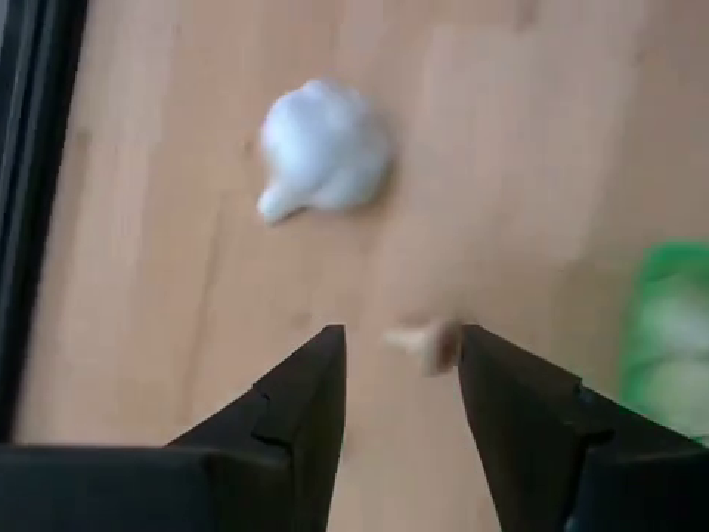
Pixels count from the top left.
What's the distance between the surface at (576, 299) and the surface at (378, 166)? Tell me briefly.
Answer: 11.0 centimetres
dist the surface at (333, 40) to the surface at (455, 445)? Tell me briefly.
Answer: Roughly 21.4 centimetres in a straight line.
Given 40 centimetres, is the surface at (455, 445) nearer the camera than that? Yes or no?
Answer: yes
How much distance separates the camera from the surface at (310, 297)? Answer in a sentence.
Answer: It's roughly 25.4 centimetres from the lens.
Which lies at the greater depth: the surface at (333, 40) or the surface at (594, 136)? Answer in a sentence.
Answer: That's the surface at (333, 40).
Work out how far the surface at (539, 30) is from the camera's viewpoint. Tell me briefly.
Answer: Around 21.9 centimetres.
Report the depth value at the surface at (576, 299). Answer in a sentence.
Answer: The camera is 21.8 centimetres from the surface at (576, 299).
